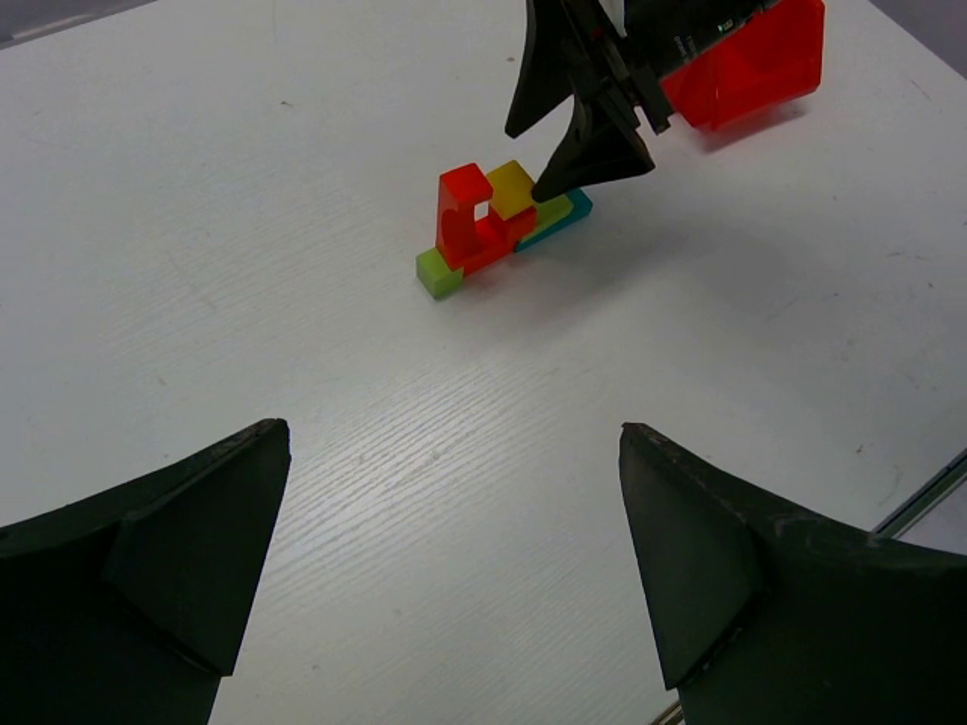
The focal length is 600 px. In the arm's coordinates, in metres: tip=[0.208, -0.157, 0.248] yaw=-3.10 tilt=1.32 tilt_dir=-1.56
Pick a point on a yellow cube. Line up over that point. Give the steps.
Yellow cube: at (511, 185)
Going straight down, the gripper lands at: (422, 555)
Error right in the picture: about 0.047 m
Error up in the picture: about 0.227 m
Picture right, in the arm's axes = (cos(yaw), sin(yaw)) = (cos(-3.10), sin(-3.10)) = (-0.999, -0.042)
Picture up, in the arm's axes = (-sin(yaw), cos(yaw)) = (0.042, -0.999)
Move = error right * picture right + error up * picture up = 0.047 * (-0.999, -0.042) + 0.227 * (0.042, -0.999) = (-0.037, -0.229) m
New position = tip + move = (0.208, -0.157) + (-0.037, -0.229) = (0.171, -0.386) m
Length of the move = sqrt((-0.037)^2 + (-0.229)^2) = 0.232 m
Lined up already (within 0.02 m)? 0.232 >= 0.02, so no
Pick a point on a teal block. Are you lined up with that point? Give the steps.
Teal block: at (582, 204)
Going straight down, the gripper lands at: (422, 555)
Error right in the picture: about 0.114 m
Error up in the picture: about 0.263 m
Picture right, in the arm's axes = (cos(yaw), sin(yaw)) = (cos(-3.10), sin(-3.10)) = (-0.999, -0.042)
Picture up, in the arm's axes = (-sin(yaw), cos(yaw)) = (0.042, -0.999)
Move = error right * picture right + error up * picture up = 0.114 * (-0.999, -0.042) + 0.263 * (0.042, -0.999) = (-0.103, -0.268) m
New position = tip + move = (0.208, -0.157) + (-0.103, -0.268) = (0.105, -0.425) m
Length of the move = sqrt((-0.103)^2 + (-0.268)^2) = 0.287 m
Lined up (within 0.02 m)? 0.287 >= 0.02, so no
